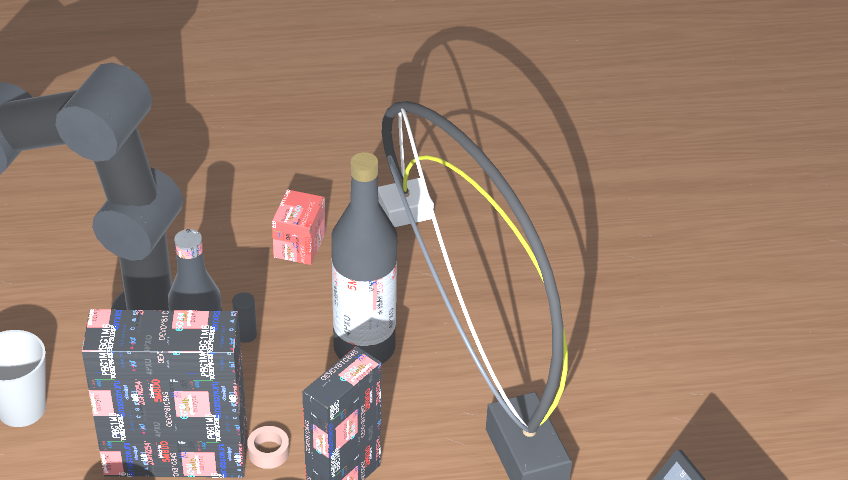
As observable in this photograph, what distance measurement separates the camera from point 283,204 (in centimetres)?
211.5

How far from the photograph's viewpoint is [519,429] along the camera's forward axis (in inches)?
74.12

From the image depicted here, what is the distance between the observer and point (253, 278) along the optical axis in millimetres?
2113

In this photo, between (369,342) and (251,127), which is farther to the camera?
(251,127)

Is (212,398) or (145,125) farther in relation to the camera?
(145,125)

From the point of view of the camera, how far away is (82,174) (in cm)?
224.5

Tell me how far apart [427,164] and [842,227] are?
0.56 m

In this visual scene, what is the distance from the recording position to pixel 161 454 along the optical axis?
6.087 ft

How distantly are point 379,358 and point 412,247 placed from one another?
20.8 centimetres

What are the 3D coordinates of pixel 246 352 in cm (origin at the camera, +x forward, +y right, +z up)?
(202.2, -21.7, -13.7)

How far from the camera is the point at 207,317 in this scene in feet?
5.81

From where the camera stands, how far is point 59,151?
7.471 ft

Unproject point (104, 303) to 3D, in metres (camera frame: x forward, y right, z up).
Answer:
(2.075, -0.400, -0.079)

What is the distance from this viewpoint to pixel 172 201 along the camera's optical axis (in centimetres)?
190.9

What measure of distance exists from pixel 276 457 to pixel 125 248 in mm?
295

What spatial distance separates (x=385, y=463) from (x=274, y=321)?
0.856 feet

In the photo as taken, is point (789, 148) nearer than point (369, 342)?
No

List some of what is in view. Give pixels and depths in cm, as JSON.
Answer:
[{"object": "bottle", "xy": [364, 268], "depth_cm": 188.9}]
